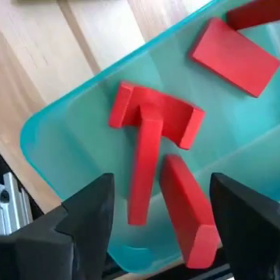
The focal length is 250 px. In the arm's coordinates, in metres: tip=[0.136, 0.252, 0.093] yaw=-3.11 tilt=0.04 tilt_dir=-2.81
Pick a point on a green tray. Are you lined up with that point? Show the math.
Green tray: pixel (57, 133)
Going straight down, the gripper lands at: (150, 139)
Error right in the image ≈ -0.070 m
Error up in the image ≈ -0.006 m, after correcting for the viewing angle (in raw pixels, the point is above the landing spot)
Image right, in the arm's axes = (cos(yaw), sin(yaw)) = (cos(-3.11), sin(-3.11)) = (-1.000, -0.032)
Image up, in the arm's axes = (-sin(yaw), cos(yaw)) = (0.032, -1.000)
Move = error right × image right + error up × image up = -0.070 × (-1.000, -0.032) + (-0.006) × (0.032, -1.000) = (0.070, 0.008) m
Goal = tip + move = (0.136, 0.252) + (0.070, 0.008) = (0.206, 0.260) m
Distance to move = √(0.070² + 0.008²) = 0.070 m
Lined up (within 0.02 m)? 0.070 ≥ 0.02, so no
